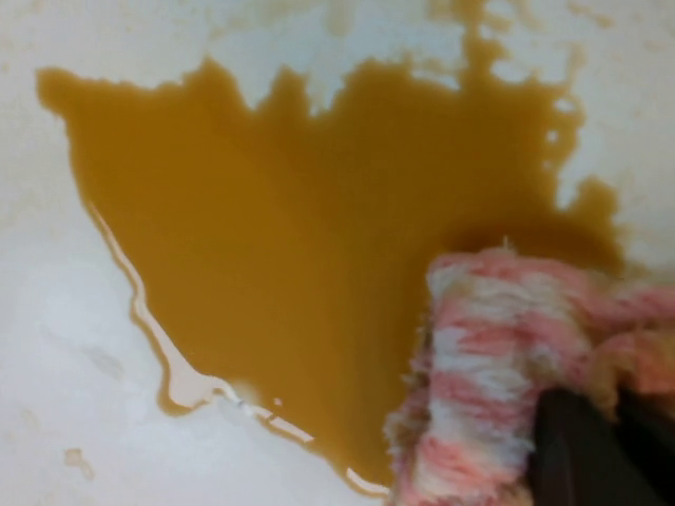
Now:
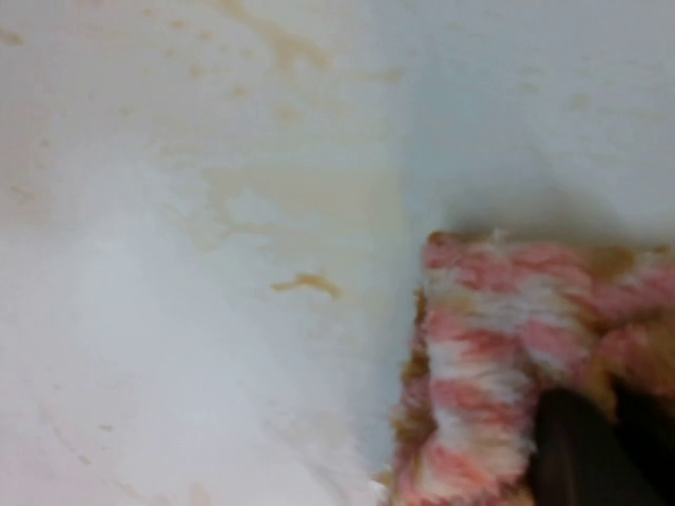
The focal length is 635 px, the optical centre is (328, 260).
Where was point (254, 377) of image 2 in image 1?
[42, 309]
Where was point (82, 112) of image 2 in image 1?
out of view
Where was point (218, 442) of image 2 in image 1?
[40, 378]
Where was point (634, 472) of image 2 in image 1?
on the gripper
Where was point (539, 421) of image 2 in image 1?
on the gripper
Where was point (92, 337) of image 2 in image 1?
out of view
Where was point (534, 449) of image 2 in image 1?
on the gripper
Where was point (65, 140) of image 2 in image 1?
out of view
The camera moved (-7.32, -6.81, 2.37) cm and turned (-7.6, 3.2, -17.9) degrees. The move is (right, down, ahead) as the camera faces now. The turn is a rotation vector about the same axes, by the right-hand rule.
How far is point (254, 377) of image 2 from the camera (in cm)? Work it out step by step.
Match in image 1: (42, 309)
Lens distortion: small
Without the rotation = (42, 309) rotated by (7.6, -3.2, 17.9) degrees = (8, 127)
Shift in y = 127 - 377 = -250 px
Pixels from centre = 127 - 260 = -133 px
Depth = (focal length * move down - pixels from centre * move ahead) / shift = (635 * (-6.81) - (-133) * 2.37) / (-250) = (-4324.35 - (-315.21)) / (-250) = -4009.14 / (-250) = 16.0 cm
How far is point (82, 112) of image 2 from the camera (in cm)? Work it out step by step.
Match in image 1: out of view, so can't triangulate
Estimated depth: about 16.3 cm
